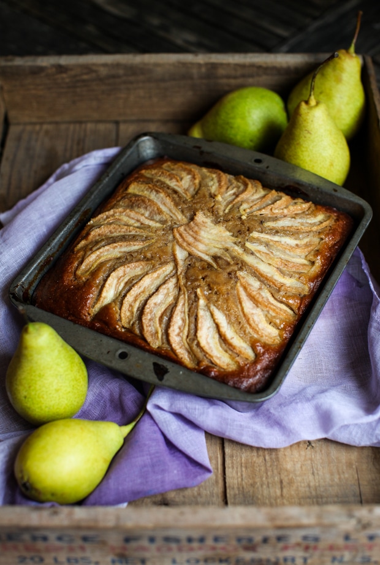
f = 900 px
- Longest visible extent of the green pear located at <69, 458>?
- 12.5 centimetres.
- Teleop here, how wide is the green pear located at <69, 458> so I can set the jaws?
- 6.2 centimetres.
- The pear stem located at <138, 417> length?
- 4.9 centimetres.
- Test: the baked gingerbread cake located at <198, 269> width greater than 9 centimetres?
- Yep.
